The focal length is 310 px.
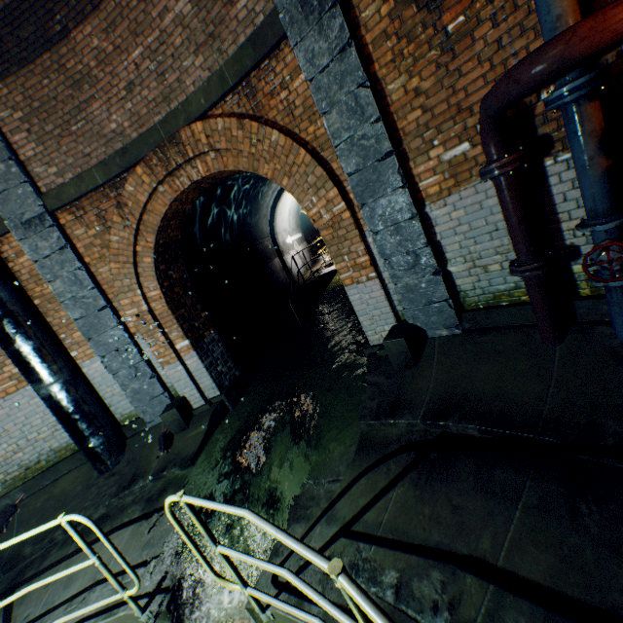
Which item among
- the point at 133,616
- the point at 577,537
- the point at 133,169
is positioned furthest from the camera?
the point at 133,169

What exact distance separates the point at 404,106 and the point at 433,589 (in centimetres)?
436

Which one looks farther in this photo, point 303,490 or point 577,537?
point 303,490

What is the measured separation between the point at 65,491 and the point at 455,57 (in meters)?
8.47

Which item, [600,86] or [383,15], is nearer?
[600,86]

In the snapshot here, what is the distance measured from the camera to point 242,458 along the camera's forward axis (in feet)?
16.2

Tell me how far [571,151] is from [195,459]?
5976 millimetres

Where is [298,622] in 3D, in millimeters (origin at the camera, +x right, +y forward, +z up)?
(-97, 2305, -2301)

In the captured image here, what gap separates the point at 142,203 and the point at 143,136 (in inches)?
40.0

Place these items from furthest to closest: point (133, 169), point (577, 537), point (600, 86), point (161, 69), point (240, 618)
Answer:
1. point (133, 169)
2. point (161, 69)
3. point (240, 618)
4. point (600, 86)
5. point (577, 537)

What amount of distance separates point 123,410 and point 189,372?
4.99 ft

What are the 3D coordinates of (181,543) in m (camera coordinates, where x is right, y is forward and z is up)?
(-1.51, 3.63, -2.71)

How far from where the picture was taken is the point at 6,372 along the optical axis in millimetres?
5562

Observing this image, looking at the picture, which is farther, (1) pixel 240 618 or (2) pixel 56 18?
(2) pixel 56 18

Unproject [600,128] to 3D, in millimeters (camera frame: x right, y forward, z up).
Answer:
(2177, 2350, 1377)

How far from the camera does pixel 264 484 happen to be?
13.6ft

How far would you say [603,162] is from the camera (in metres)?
2.40

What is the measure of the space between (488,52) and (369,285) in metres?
2.75

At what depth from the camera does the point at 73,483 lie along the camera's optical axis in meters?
5.65

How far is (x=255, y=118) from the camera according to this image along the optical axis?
4.40 meters

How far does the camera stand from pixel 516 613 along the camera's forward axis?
1.82 metres

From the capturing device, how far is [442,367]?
156 inches

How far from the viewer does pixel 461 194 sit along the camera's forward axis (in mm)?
3502
